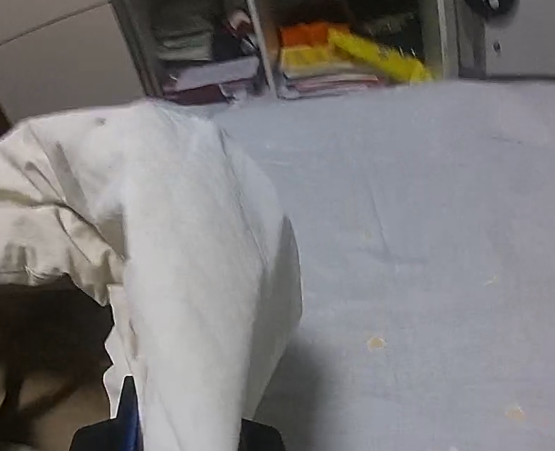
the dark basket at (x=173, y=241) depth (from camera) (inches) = Dark basket not found.
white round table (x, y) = Not in the image.
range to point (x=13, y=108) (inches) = 52
